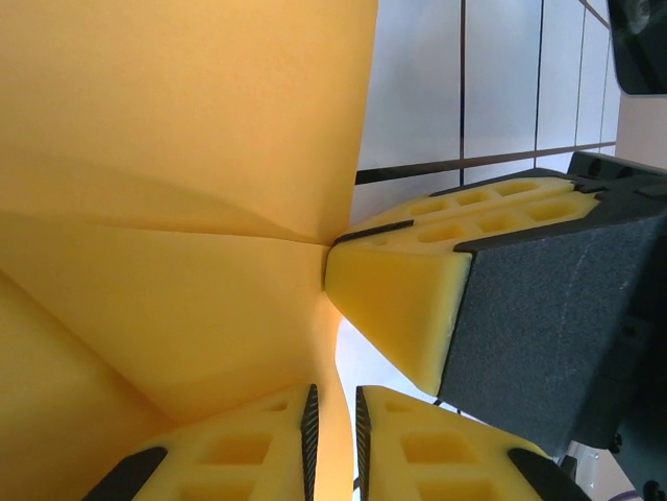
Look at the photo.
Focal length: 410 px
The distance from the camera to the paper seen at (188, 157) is 0.080 metres.
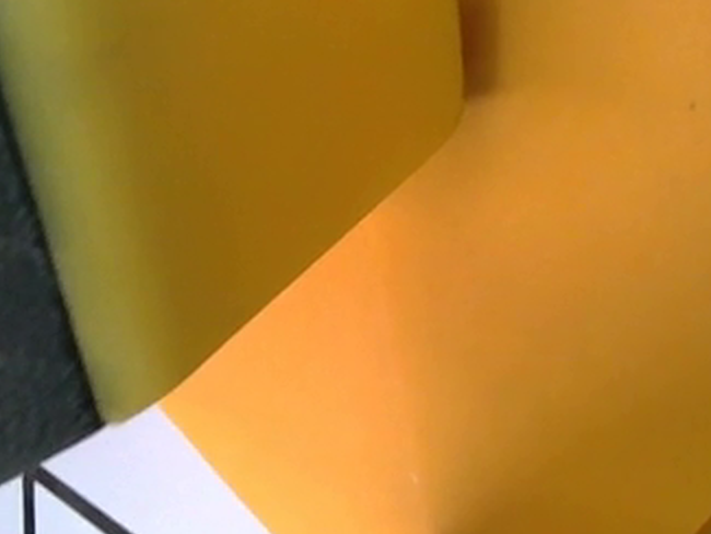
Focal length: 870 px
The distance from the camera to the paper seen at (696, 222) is 0.069 metres.
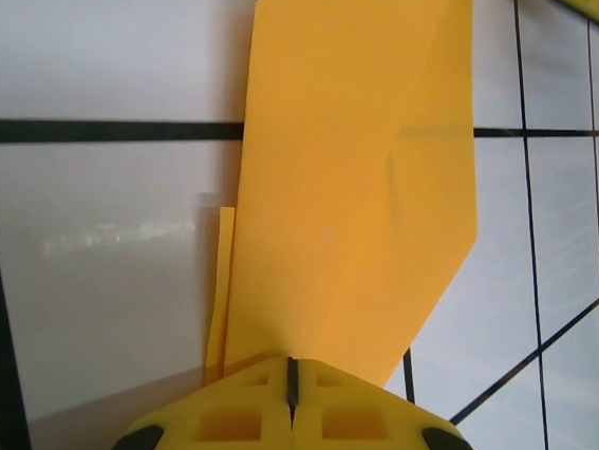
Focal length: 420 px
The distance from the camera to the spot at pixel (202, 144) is 0.085 metres.
